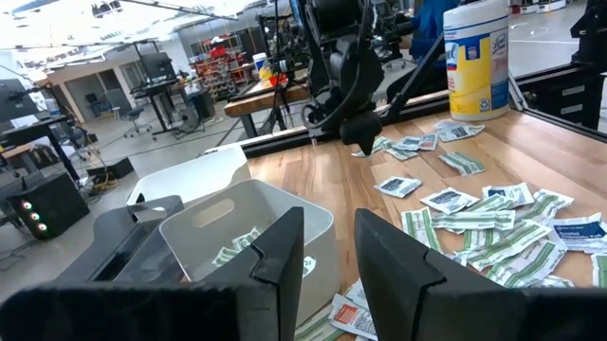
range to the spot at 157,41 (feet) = 14.1
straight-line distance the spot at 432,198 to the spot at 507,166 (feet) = 0.4
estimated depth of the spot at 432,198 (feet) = 1.3
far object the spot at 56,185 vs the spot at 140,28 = spot at 140,28
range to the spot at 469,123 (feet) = 1.9
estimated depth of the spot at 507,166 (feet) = 1.4
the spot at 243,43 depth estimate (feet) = 14.6
